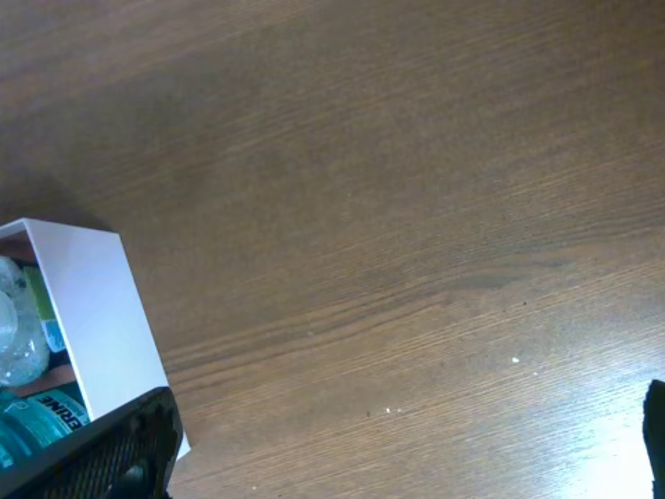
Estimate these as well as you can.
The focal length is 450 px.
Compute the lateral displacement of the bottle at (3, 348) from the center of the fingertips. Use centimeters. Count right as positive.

-22.8

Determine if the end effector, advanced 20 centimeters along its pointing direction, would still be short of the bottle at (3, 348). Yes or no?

no

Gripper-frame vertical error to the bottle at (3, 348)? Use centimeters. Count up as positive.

-8.9

